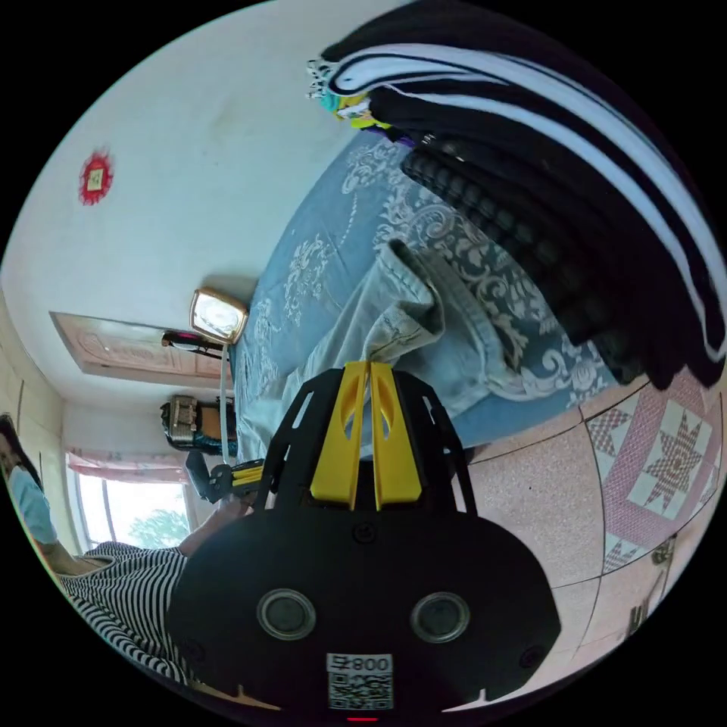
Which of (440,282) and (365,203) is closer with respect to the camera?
(440,282)

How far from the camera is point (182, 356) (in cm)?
209.3

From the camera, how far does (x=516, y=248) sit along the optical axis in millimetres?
195

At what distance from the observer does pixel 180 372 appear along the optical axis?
2.446 metres

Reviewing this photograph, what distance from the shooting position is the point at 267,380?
3.381ft

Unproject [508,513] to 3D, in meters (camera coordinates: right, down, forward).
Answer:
(0.760, 0.774, 0.838)

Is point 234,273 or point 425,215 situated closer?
point 425,215

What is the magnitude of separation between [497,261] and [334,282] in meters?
0.482

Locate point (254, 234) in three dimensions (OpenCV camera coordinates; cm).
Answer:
(-73.5, -87.7, 111.2)

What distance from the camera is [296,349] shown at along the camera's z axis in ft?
2.589

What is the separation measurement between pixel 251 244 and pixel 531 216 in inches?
61.08

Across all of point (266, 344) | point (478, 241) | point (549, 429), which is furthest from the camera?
point (266, 344)

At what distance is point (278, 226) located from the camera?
112.2 centimetres

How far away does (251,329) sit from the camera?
1.444m

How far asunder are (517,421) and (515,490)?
3.156 feet

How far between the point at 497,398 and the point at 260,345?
48.98 inches

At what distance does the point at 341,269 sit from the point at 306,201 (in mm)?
796

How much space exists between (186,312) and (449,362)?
2.147 metres

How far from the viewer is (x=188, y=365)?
2329 mm

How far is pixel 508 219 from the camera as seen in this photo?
0.595 feet

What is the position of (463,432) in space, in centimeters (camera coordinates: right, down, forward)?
(15.6, 10.1, 31.7)

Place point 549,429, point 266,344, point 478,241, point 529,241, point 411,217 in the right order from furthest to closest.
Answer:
point 266,344, point 549,429, point 411,217, point 478,241, point 529,241

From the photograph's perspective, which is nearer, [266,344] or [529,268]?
[529,268]
